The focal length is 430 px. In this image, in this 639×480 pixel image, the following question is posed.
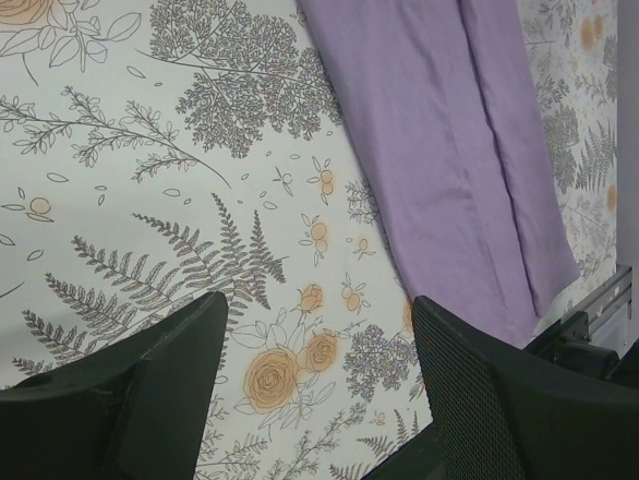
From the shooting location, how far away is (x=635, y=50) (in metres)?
0.614

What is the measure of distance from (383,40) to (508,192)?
22.6cm

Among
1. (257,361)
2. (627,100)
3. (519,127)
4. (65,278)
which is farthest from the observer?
(627,100)

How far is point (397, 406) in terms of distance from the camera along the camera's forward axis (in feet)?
1.134

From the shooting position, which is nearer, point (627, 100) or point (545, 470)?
point (545, 470)

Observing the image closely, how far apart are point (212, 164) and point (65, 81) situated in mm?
75

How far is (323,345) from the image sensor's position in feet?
0.954

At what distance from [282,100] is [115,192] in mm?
112

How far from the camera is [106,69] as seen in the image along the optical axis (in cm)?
19.7

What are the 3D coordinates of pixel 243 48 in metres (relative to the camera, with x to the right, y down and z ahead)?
(-0.042, -0.107, 0.240)

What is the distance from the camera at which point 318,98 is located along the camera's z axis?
276mm

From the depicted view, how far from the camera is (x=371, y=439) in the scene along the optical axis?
0.328 meters

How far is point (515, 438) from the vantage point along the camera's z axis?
0.226ft

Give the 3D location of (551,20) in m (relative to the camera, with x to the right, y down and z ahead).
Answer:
(0.256, -0.243, 0.473)

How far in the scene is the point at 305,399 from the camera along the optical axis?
284mm

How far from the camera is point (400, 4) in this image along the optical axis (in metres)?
0.302

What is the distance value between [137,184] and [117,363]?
14.4 cm

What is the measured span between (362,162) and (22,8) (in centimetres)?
20.2

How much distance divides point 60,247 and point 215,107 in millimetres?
104

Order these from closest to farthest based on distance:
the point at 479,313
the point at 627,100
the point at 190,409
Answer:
the point at 190,409 < the point at 479,313 < the point at 627,100

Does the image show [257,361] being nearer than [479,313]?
Yes

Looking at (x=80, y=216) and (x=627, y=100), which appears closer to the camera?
(x=80, y=216)

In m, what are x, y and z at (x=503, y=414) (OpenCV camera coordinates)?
(0.032, 0.030, 0.073)
